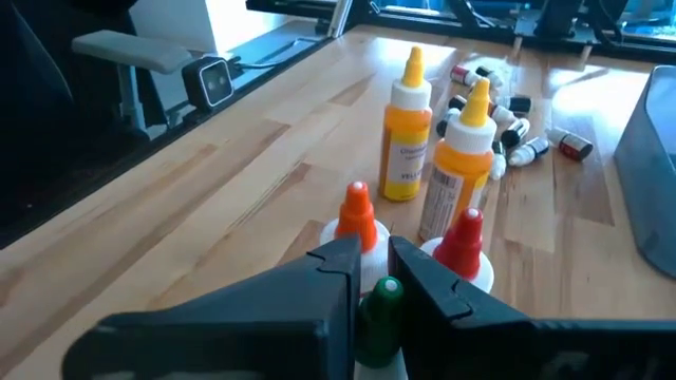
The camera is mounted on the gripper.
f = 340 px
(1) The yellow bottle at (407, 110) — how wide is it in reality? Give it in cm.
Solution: About 3.2 centimetres
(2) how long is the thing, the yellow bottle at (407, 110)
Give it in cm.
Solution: About 11.6 centimetres
